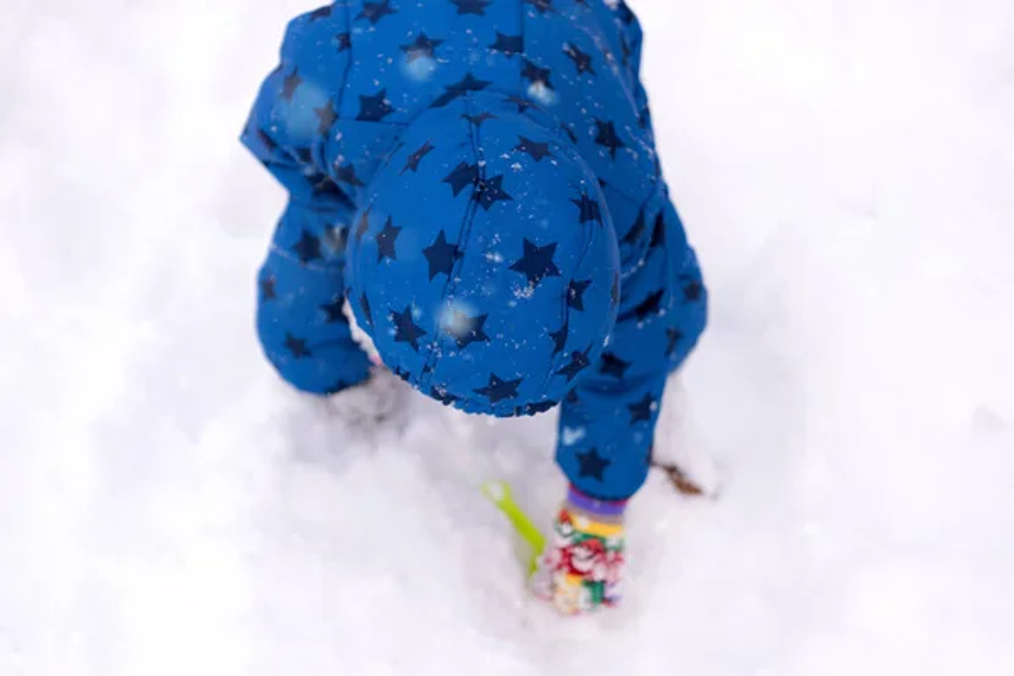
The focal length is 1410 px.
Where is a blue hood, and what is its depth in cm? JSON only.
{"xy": [485, 257], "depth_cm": 102.5}
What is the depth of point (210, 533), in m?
1.46
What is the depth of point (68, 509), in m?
1.48
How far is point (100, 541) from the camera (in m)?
1.46
